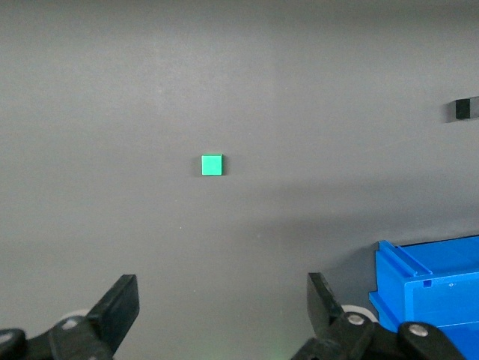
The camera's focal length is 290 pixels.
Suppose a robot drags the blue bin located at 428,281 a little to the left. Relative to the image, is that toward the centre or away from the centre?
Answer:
toward the centre
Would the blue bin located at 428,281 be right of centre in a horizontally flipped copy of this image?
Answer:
no
